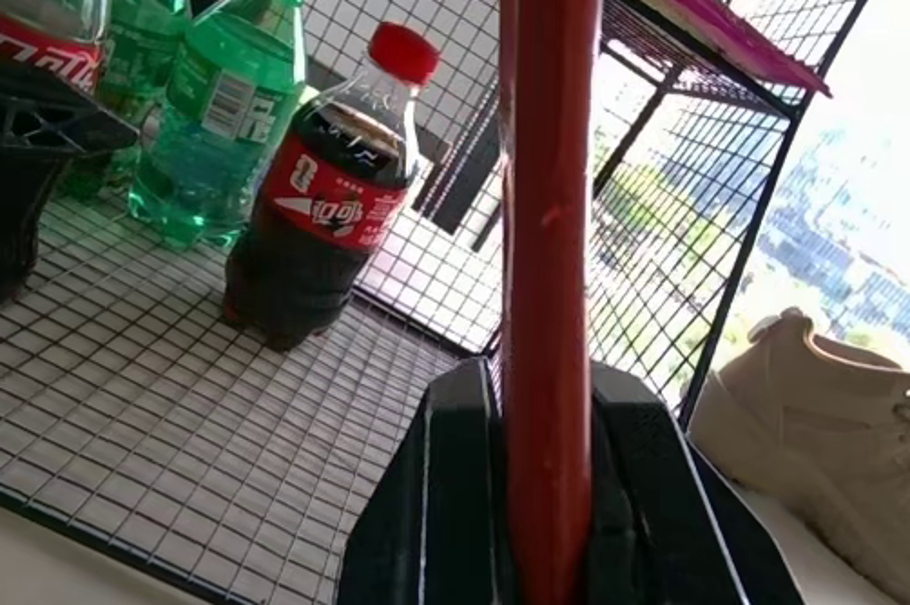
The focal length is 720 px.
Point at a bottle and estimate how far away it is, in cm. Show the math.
Location: (338, 180)
Opposite edges: (264, 331), (411, 30)
Apparent size = sqrt((411 - 264)^2 + (331 - 30)^2) = 335 px
Physical size ≈ 14.8 cm
Depth = focal length * physical size / apparent size = 720 * 14.8 / 335 = 31.8 cm
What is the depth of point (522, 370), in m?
0.06
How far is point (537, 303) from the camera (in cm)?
6.1
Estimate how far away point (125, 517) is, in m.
0.21
